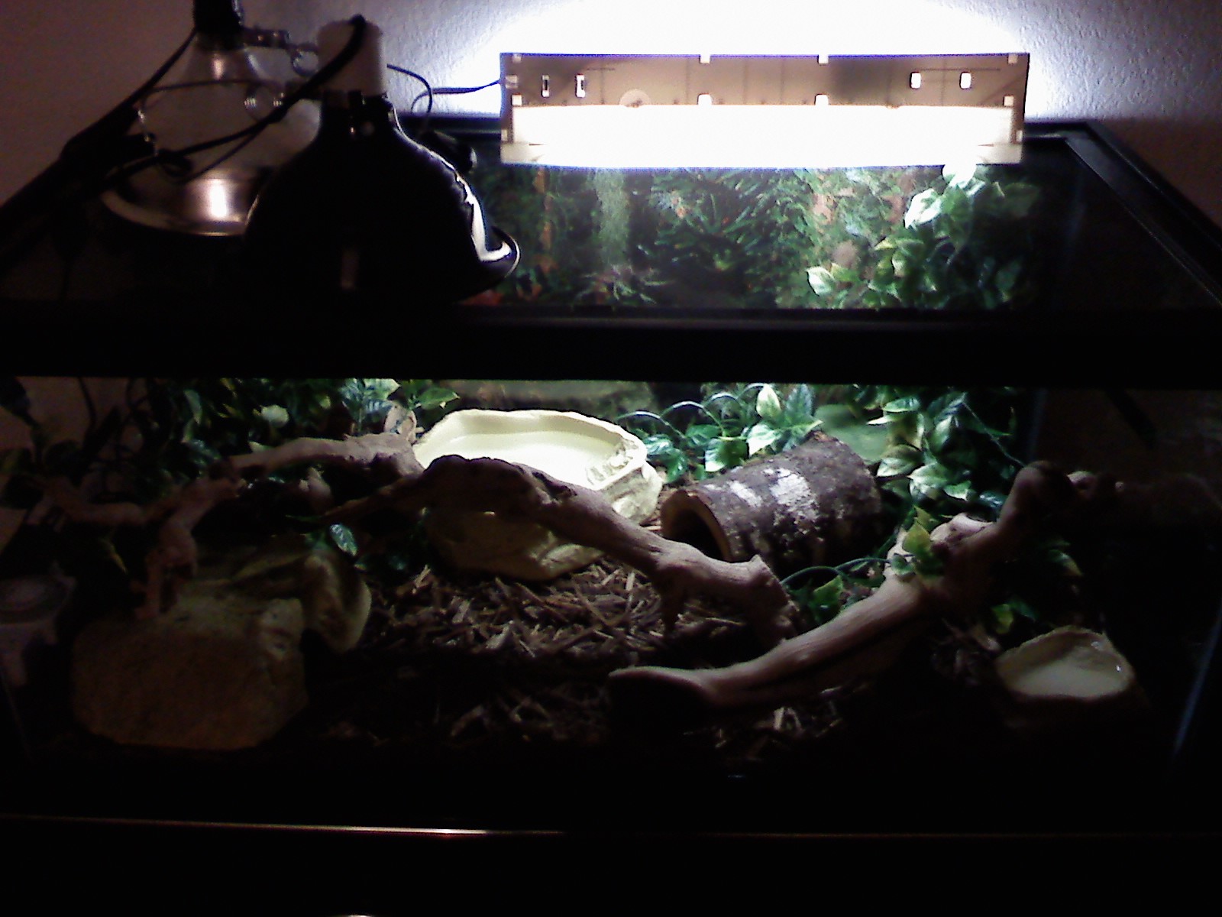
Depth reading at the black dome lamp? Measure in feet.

4

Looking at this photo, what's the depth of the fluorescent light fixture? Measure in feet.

5

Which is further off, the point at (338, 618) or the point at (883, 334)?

point at (338, 618)

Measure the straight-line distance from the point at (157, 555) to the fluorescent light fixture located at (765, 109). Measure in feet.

2

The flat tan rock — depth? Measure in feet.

5

